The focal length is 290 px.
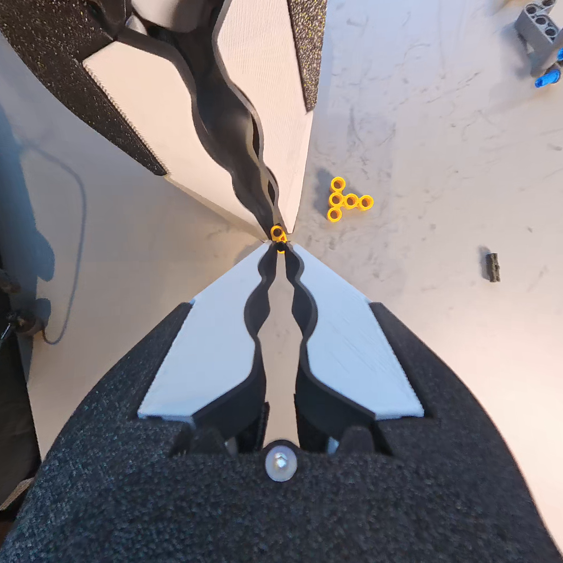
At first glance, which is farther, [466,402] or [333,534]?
[466,402]

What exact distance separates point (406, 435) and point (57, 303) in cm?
19.8

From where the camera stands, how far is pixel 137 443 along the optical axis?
0.195 feet

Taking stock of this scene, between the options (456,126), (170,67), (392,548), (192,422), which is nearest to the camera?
(392,548)

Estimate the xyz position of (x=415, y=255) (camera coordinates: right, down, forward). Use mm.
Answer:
(77, -15, 165)

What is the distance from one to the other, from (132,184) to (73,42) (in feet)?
0.29

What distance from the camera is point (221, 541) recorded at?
0.143ft

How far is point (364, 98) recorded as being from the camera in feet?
0.51

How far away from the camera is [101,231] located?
0.17 meters

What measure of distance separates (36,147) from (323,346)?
0.649 ft

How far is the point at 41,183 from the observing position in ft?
0.55

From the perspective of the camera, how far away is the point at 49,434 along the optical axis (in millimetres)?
185

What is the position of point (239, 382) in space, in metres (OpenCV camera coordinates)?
(-0.010, 0.024, 0.070)

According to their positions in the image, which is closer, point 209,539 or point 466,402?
point 209,539

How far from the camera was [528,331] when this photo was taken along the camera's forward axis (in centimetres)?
16.7

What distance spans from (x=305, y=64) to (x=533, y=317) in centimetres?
17.9

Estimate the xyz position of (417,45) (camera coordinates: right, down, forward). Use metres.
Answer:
(0.073, -0.126, 0.152)

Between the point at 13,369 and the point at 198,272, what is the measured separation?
12.1 cm

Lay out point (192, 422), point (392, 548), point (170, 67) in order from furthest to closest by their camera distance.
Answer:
point (170, 67) → point (192, 422) → point (392, 548)

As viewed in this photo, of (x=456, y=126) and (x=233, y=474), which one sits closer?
(x=233, y=474)

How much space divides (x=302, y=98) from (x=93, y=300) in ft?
0.52

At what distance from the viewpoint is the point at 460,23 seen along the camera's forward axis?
0.15 m

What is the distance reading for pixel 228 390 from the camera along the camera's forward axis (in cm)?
6.9
